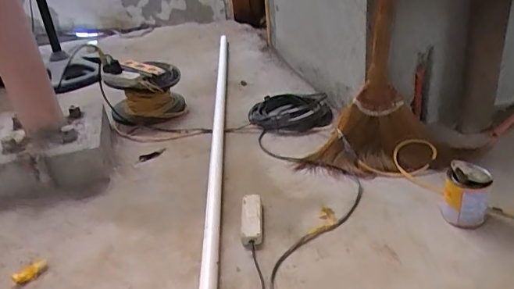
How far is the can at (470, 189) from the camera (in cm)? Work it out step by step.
Opposite edges: (473, 163), (459, 227)
Real span ≈ 13.0 cm
Apparent span = √((473 - 459)² + (227 - 163)²) = 66 px
Focal length ≈ 460 px
Depth = focal length × real span / apparent span = 460 × 13.0 / 66 = 90.6 cm
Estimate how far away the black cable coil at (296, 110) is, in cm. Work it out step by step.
Opposite edges: (248, 115), (332, 112)
Real span ≈ 26.2 cm
Apparent span = √((332 - 248)² + (115 - 112)²) = 84 px
Depth = focal length × real span / apparent span = 460 × 26.2 / 84 = 143.5 cm
